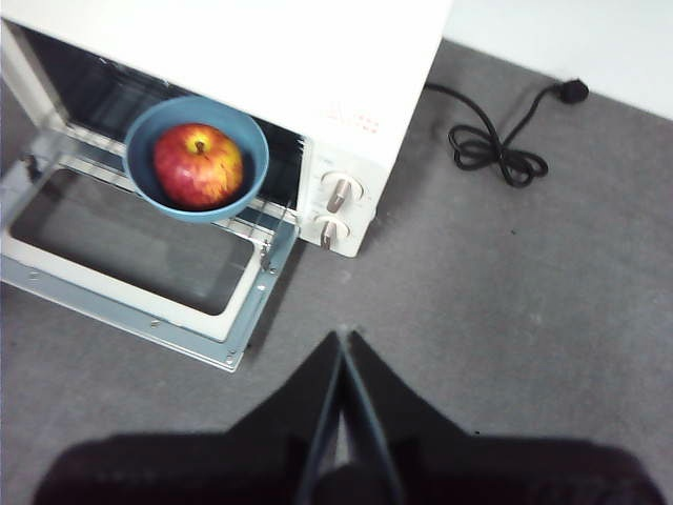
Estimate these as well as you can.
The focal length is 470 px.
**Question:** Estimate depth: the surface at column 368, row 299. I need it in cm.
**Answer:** approx. 52.8 cm

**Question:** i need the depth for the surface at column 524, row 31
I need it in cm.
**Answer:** approx. 67.6 cm

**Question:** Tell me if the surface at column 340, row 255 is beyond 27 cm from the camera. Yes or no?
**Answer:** yes

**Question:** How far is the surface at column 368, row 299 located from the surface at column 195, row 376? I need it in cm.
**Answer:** approx. 19.6 cm

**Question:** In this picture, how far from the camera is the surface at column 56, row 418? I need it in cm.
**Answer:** approx. 42.9 cm

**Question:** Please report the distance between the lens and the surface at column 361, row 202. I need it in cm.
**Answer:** approx. 41.1 cm

